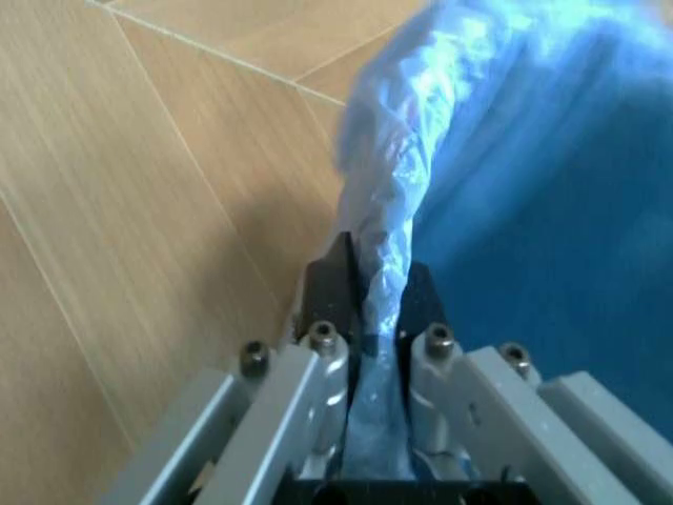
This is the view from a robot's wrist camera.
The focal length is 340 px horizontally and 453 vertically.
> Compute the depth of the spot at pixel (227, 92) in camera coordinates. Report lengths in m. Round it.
approx. 0.38 m
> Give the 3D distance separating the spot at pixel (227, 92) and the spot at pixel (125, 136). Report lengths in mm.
approx. 110 mm
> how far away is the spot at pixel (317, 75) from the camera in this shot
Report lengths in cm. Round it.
approx. 43 cm
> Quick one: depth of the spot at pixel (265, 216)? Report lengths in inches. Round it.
approx. 14 in
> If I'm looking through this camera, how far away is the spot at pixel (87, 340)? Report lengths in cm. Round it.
approx. 27 cm
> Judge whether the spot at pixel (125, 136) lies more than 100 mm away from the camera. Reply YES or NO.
YES
